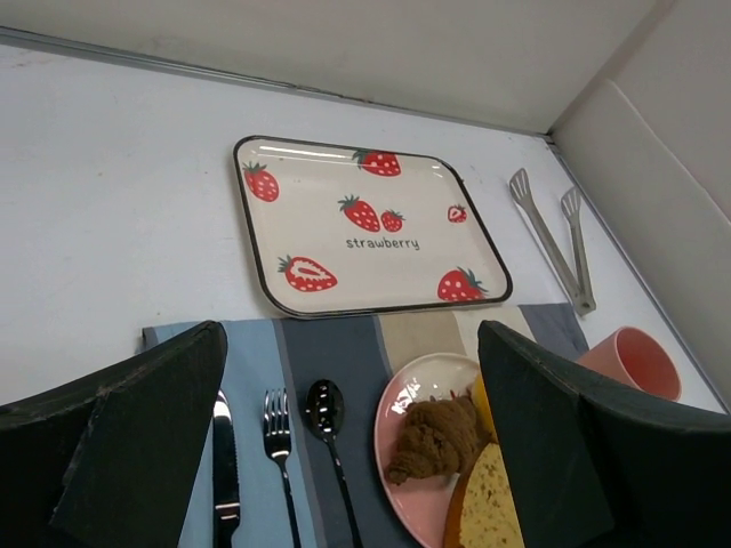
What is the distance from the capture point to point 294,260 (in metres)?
0.50

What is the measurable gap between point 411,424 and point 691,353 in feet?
1.99

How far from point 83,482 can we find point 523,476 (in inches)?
3.61

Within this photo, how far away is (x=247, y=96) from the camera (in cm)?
63.2

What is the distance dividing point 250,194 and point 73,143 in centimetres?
18.9

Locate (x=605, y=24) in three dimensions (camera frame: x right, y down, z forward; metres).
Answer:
(0.424, -0.457, 0.790)

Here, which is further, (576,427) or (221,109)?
(221,109)

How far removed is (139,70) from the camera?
0.57 meters

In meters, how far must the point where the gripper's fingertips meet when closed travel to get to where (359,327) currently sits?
0.33

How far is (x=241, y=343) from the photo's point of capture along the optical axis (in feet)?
1.37

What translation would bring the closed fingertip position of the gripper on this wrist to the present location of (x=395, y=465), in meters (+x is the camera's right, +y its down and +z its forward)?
(0.030, 0.148, 0.246)

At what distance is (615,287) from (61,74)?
84.5 cm

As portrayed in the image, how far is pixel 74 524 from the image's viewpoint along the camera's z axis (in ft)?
0.24

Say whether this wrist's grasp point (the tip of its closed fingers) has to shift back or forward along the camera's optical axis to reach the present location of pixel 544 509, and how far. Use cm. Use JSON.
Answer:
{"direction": "back", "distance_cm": 5.5}

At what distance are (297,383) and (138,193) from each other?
0.26 m

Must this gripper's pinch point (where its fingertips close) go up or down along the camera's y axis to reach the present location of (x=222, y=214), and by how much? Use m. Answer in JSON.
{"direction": "up", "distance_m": 0.091}

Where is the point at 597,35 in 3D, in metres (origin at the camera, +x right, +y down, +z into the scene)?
(0.419, -0.447, 0.808)

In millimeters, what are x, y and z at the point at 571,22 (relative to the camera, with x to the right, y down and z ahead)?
(350, -445, 762)

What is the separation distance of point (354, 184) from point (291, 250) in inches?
6.33

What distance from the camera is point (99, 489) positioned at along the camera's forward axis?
0.08 metres

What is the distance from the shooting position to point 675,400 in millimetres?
444

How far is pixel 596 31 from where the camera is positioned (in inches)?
31.34

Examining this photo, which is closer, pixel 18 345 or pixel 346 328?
pixel 18 345

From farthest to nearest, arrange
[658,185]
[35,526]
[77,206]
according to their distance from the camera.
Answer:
[658,185] > [77,206] > [35,526]

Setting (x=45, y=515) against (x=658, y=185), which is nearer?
(x=45, y=515)

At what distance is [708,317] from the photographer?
0.75 m

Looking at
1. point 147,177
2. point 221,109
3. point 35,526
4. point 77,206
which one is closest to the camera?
point 35,526
